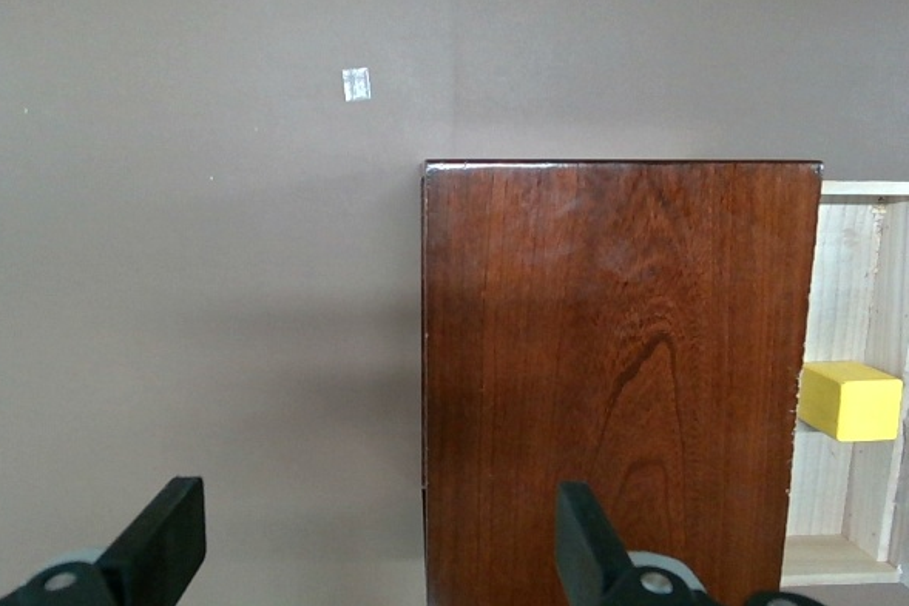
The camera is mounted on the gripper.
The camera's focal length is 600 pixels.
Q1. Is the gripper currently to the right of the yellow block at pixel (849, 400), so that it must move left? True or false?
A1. false

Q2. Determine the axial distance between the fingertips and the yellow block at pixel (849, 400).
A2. Approximately 11.2 inches.

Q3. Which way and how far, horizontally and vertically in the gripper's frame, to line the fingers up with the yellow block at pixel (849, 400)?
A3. 13.3 inches to the right, then 2.5 inches down.

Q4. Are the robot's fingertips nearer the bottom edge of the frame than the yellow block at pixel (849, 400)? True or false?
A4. True.

